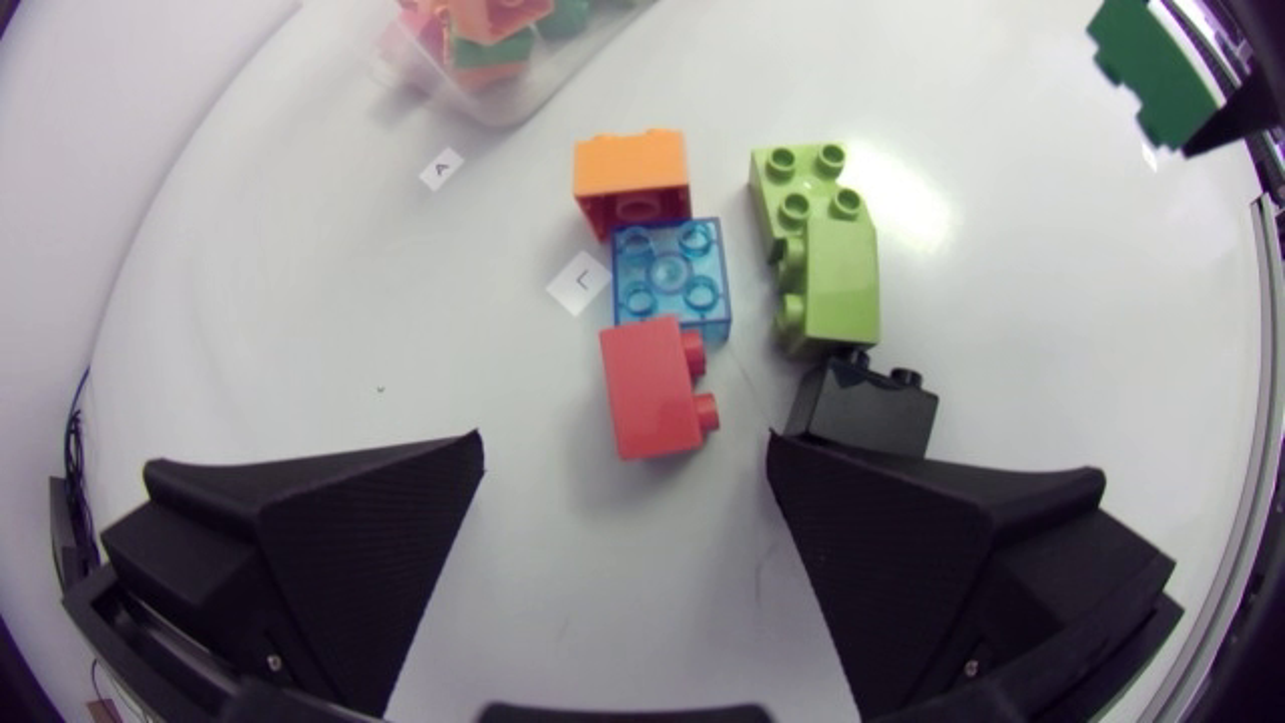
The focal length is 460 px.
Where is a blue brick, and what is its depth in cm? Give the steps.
Position in the image: (667, 254)
Edge pixels: (613, 281), (725, 281)
Span in pixels = 725 − 613 = 112 px
Real span ≈ 3.1 cm
Distance from the camera = focal length × real span ÷ span in pixels = 460 × 3.1 ÷ 112 = 12.7 cm
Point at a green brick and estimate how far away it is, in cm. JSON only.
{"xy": [828, 268], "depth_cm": 10.2}
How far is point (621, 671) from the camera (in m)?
0.112
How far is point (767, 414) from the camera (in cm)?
12.6
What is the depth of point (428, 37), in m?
0.111
